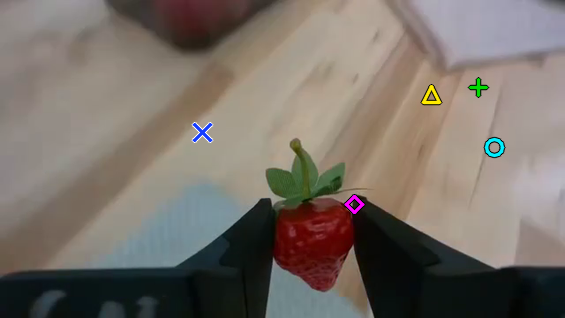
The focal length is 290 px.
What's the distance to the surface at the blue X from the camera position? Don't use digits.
twenty-two centimetres

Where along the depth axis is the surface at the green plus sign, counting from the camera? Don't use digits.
thirty-one centimetres

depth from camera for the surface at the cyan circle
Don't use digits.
twenty-seven centimetres

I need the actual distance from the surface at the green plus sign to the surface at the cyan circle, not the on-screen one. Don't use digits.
eight centimetres

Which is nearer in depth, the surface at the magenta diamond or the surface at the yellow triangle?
the surface at the magenta diamond

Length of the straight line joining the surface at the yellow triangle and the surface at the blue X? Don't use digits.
twenty-three centimetres

